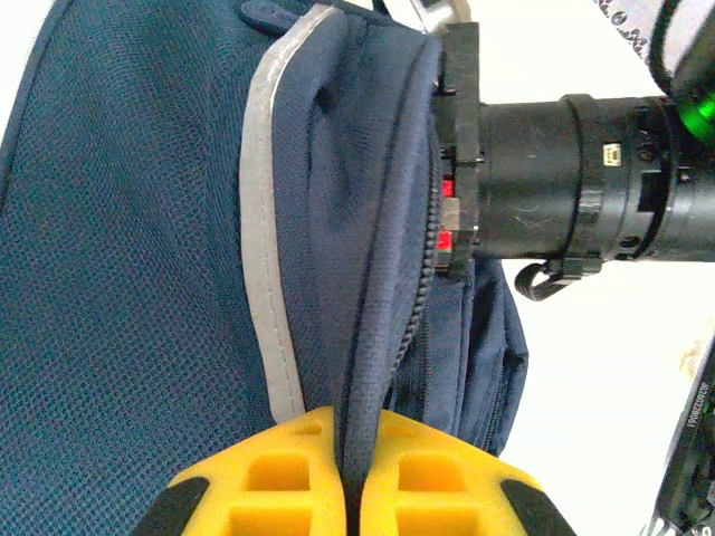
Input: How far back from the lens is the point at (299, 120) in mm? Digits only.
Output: 116
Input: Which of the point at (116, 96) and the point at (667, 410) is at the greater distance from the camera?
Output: point at (667, 410)
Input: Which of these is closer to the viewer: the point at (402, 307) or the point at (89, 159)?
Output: point at (402, 307)
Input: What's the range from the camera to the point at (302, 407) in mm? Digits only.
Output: 107
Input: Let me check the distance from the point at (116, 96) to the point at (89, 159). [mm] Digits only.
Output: 26
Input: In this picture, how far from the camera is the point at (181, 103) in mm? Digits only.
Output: 159
